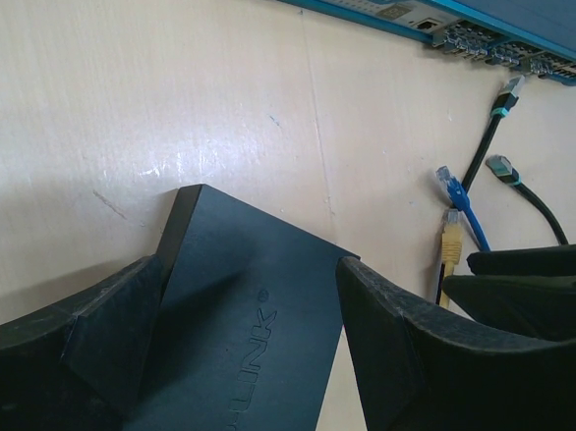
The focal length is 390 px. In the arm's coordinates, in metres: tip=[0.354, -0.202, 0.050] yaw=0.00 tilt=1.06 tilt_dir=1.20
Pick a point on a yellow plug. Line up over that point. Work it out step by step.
Yellow plug: pixel (452, 231)
Going straight down, the gripper lands at: (237, 262)
Gap right in the picture ≈ 0.189 m
Gap up in the picture ≈ 0.016 m
Picture right, in the arm's axes = (cos(yaw), sin(yaw)) = (cos(0.00), sin(0.00)) = (1.000, 0.000)
Picture up, in the arm's axes = (-sin(yaw), cos(yaw)) = (0.000, 1.000)
Move = gap right × picture right + gap up × picture up = 0.189 × (1.000, 0.000) + 0.016 × (0.000, 1.000) = (0.189, 0.016) m
Goal = tip + move = (0.354, -0.202) + (0.189, 0.016) = (0.543, -0.186) m
Distance to move = √(0.189² + 0.016²) = 0.190 m
Lined up already (within 0.02 m)? 0.190 ≥ 0.02, so no
